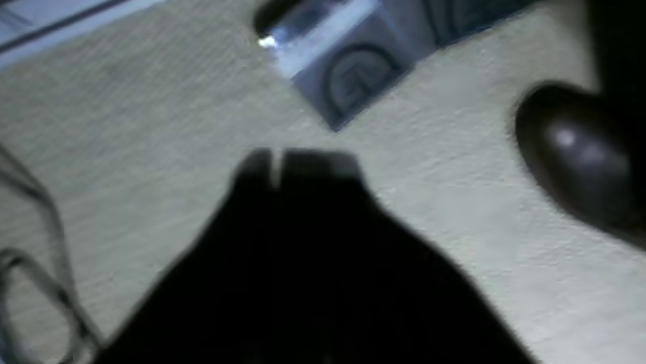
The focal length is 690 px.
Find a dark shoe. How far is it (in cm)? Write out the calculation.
Location: (573, 154)
Endpoints: (549, 197), (631, 162)
Apparent span = sqrt((631 - 549)^2 + (197 - 162)^2) = 89 px
Real span ≈ 7.8 cm
Distance = focal length * real span / apparent span = 690 * 7.8 / 89 = 60.5 cm
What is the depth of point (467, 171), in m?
0.69
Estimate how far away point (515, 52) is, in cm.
64.1
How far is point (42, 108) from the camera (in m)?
0.61
